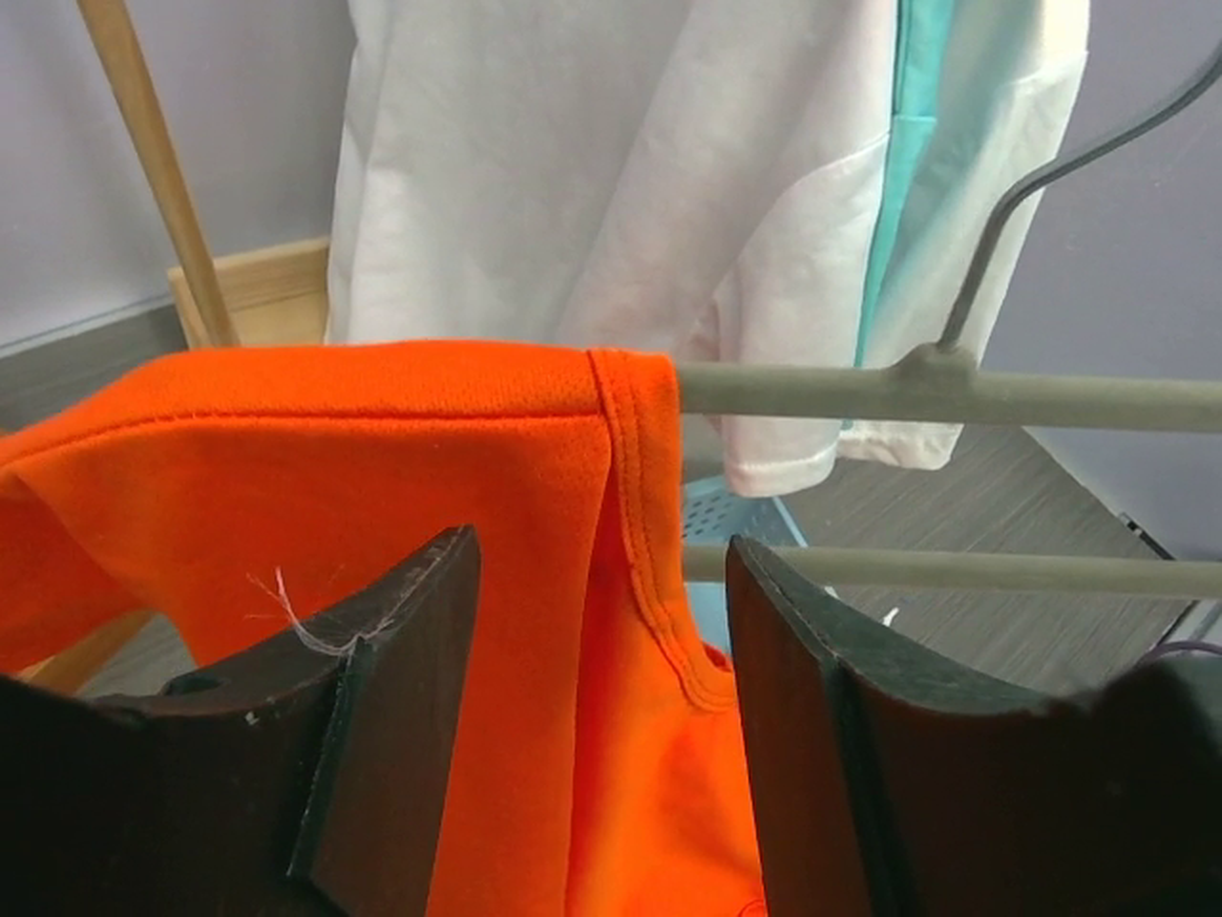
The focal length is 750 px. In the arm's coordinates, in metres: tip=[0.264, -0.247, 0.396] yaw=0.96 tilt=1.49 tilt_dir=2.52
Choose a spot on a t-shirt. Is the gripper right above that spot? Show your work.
T-shirt: pixel (222, 476)
Going straight down, the gripper lands at: (594, 562)
Gap right in the image: about -0.077 m
Gap up in the image: about 0.012 m
Image right, in the arm's axes = (cos(yaw), sin(yaw)) = (cos(0.96), sin(0.96)) = (0.574, 0.819)
Image up, in the arm's axes = (-sin(yaw), cos(yaw)) = (-0.819, 0.574)
Move = gap right * image right + gap up * image up = -0.077 * (0.574, 0.819) + 0.012 * (-0.819, 0.574) = (-0.054, -0.056) m
Goal = tip + move = (0.264, -0.247) + (-0.054, -0.056) = (0.210, -0.303) m
Length of the move = sqrt((-0.054)^2 + (-0.056)^2) = 0.078 m
Lined up (within 0.02 m)? 0.078 >= 0.02, so no
